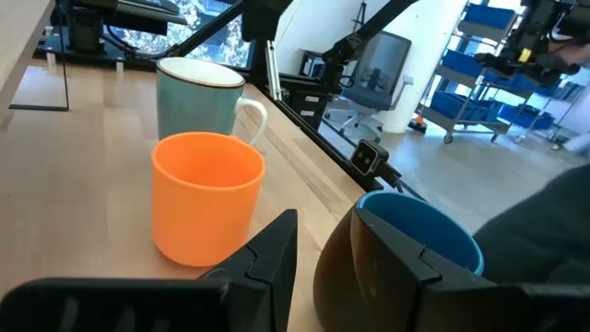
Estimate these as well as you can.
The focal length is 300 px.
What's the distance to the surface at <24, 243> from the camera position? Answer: 22.8 centimetres
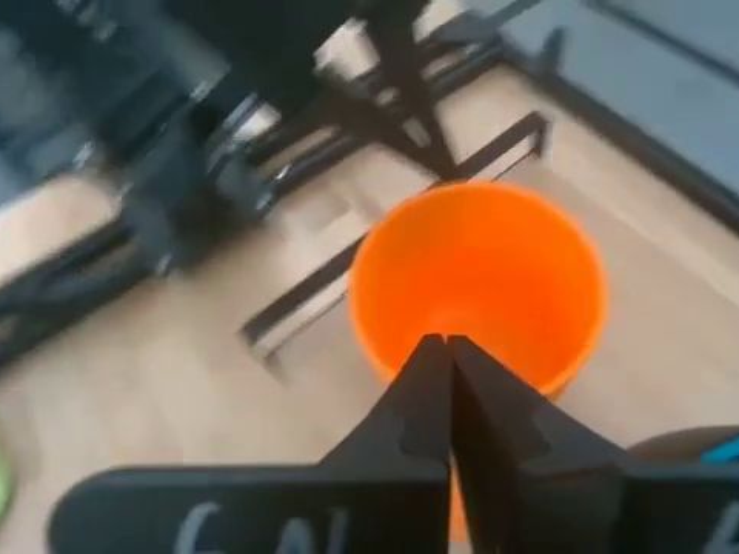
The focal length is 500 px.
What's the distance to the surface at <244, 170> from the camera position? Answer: 50.1 centimetres
